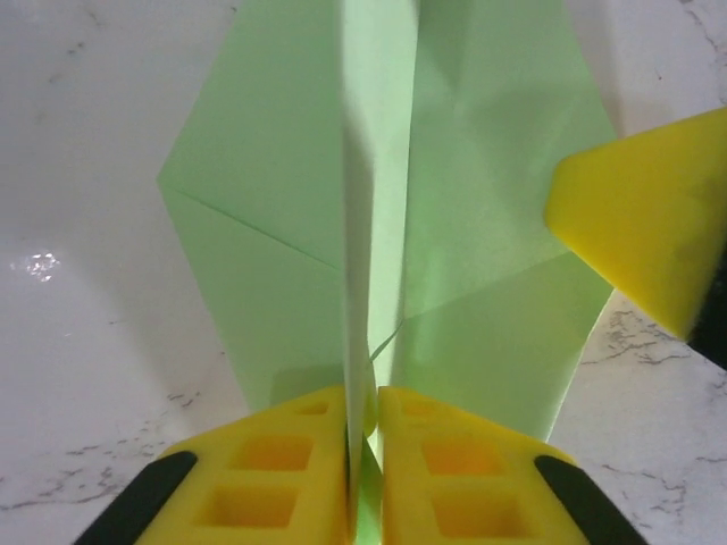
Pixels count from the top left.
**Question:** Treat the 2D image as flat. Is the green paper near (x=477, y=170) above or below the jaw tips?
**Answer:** The green paper near (x=477, y=170) appears above the jaw tips in the 2D image.

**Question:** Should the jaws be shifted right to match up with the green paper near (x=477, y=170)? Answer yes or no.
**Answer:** Yes.

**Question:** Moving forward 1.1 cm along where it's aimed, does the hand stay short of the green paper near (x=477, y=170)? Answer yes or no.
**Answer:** Yes.

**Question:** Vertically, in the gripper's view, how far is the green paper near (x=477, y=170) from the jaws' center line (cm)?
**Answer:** Offset is 4.4 cm up.

